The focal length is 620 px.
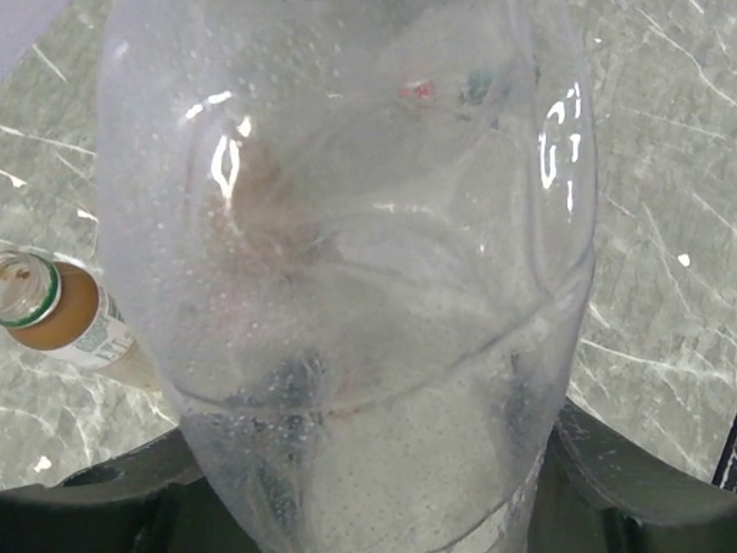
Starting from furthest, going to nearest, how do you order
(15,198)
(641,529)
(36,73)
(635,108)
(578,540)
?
(36,73), (15,198), (635,108), (578,540), (641,529)

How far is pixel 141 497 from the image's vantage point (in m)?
0.065

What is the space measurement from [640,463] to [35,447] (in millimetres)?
507

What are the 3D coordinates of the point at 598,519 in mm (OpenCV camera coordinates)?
(24, 26, 63)

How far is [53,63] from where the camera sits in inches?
24.83

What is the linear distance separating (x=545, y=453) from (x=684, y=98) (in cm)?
50.3

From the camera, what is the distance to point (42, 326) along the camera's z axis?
0.356m

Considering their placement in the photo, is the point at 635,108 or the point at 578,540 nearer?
the point at 578,540

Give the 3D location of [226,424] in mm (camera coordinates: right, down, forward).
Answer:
(-22, 23, 99)

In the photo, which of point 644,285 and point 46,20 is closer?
point 644,285

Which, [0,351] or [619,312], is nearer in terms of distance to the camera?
[619,312]

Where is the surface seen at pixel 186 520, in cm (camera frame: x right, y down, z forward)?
(-2.0, 2.7, 7.1)

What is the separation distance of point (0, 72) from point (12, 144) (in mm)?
84

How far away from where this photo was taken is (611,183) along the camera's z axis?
0.483 metres

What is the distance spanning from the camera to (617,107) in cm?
50.8

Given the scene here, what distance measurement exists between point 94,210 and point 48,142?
9.3 cm

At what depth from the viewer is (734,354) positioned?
41.7 centimetres

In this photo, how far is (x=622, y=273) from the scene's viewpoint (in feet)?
1.491

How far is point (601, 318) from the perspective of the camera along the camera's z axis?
0.445 metres

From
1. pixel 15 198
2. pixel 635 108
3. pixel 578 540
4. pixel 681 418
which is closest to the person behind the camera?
pixel 578 540

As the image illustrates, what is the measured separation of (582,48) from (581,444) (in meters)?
0.518

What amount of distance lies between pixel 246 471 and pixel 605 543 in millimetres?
51

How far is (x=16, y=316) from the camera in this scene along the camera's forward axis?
1.143 ft
